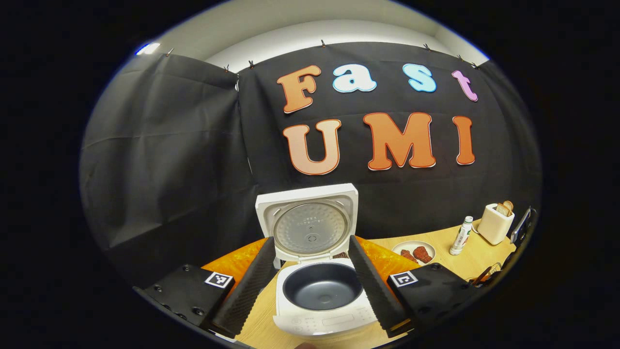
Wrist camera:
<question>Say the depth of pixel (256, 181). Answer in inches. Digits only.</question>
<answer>40.4</answer>
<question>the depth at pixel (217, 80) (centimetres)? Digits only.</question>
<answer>71.1</answer>
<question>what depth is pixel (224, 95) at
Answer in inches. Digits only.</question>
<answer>31.4</answer>
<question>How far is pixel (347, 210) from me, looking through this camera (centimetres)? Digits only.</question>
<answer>35.0</answer>
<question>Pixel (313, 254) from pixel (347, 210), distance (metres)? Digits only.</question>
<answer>0.199</answer>
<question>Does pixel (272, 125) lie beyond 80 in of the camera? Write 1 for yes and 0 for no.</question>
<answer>0</answer>
